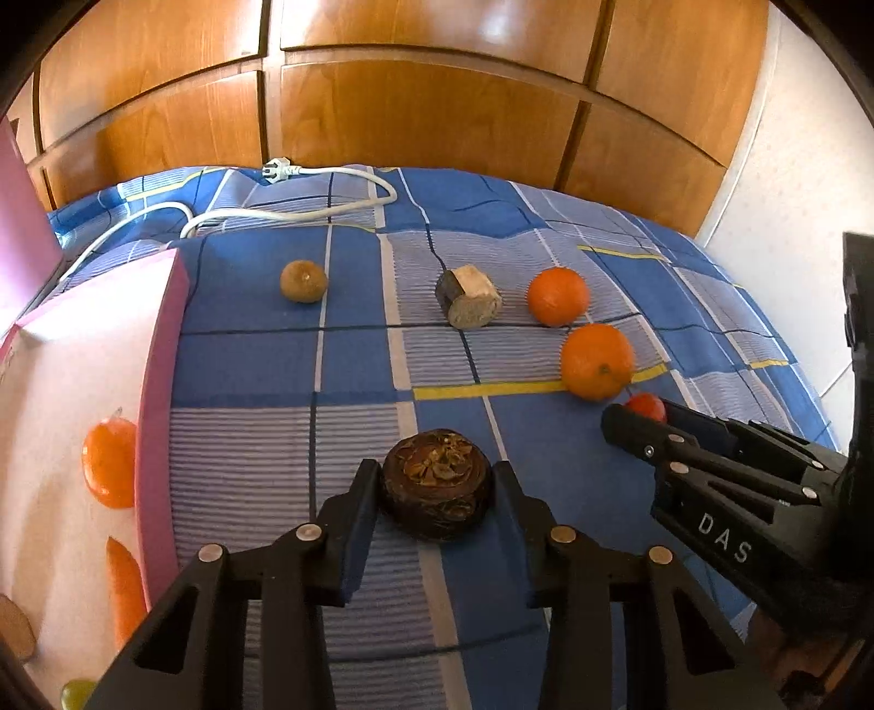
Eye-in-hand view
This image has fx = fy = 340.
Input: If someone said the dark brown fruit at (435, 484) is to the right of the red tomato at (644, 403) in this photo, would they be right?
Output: no
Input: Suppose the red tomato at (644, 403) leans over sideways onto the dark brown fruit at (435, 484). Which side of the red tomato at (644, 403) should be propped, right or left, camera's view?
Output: left
